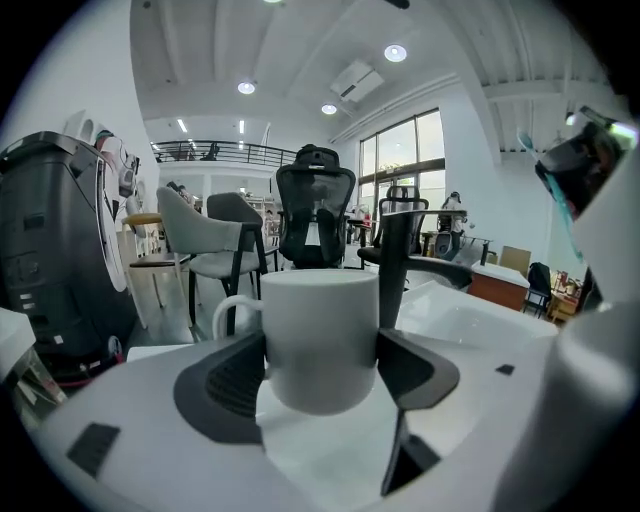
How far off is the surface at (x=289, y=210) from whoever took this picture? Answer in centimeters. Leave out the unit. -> 101.6
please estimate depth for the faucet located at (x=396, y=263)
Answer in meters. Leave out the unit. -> 0.187
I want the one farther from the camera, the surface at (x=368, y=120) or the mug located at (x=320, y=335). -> surface at (x=368, y=120)
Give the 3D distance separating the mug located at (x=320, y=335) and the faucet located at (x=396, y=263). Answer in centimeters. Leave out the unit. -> 15.3
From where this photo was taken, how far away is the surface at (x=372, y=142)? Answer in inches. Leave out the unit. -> 184.3
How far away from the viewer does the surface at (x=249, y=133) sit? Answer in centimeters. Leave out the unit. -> 443.3
